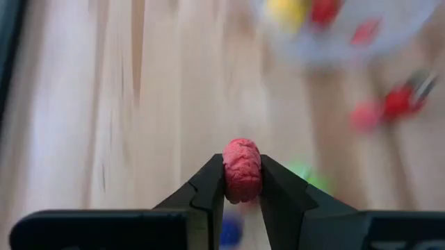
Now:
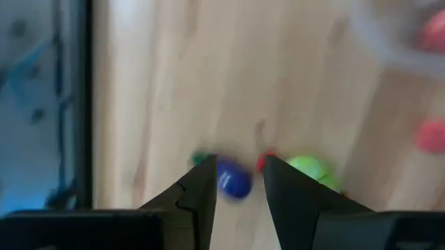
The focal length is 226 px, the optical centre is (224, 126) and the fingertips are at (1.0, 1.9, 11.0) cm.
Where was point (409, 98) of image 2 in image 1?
[334, 96]
